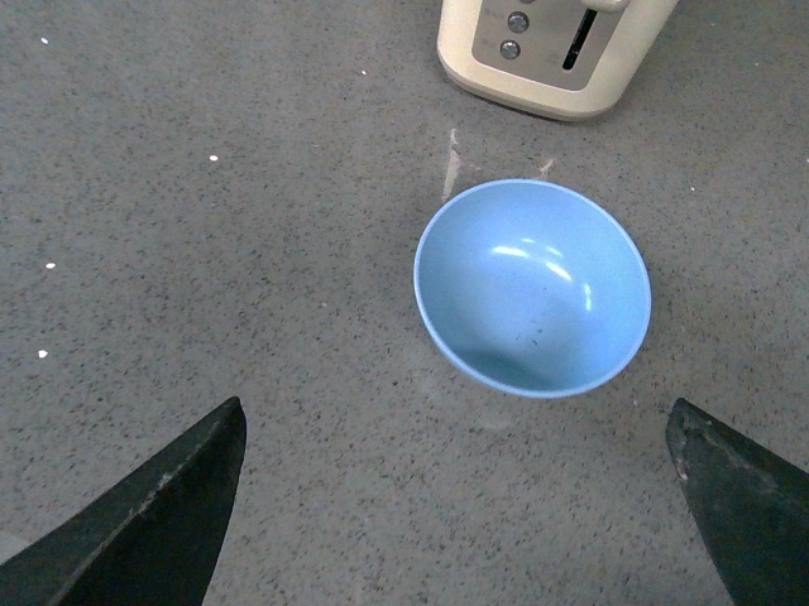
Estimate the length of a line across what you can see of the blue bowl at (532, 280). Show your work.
Real size ≈ 13.0 cm
Opposite edges: (415, 288), (650, 288)
Size in the image = 650 − 415 = 235 px
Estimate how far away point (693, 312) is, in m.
0.334
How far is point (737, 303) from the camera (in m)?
0.339
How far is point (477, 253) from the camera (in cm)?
32.6
